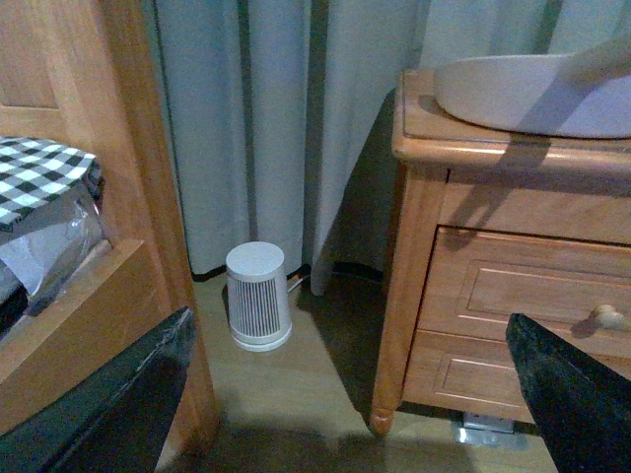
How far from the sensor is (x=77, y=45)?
29.2 cm

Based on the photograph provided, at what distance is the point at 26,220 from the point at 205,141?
0.515 meters

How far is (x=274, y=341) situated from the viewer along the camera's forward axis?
79.8 cm

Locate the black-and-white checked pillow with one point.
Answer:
(43, 181)

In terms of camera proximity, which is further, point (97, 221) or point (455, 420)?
point (455, 420)

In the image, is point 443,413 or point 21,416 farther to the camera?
point 443,413

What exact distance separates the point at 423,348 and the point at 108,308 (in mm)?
368

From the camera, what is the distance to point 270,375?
28.64 inches

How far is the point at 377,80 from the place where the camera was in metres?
0.698

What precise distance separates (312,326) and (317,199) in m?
0.273

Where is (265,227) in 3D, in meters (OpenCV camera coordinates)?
(-0.103, -0.030, 0.819)

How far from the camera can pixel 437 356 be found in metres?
0.508

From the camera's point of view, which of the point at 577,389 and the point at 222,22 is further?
the point at 222,22

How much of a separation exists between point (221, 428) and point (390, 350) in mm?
326

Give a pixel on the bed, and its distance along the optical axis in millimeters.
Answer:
(117, 325), 341 millimeters

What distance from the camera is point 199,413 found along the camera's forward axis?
545 millimetres

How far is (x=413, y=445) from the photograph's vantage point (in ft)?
2.020

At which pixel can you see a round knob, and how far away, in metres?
[609, 317], 0.413 metres

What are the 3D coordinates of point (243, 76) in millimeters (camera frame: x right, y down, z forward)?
(-136, -312, 740)

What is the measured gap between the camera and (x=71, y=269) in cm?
31.6
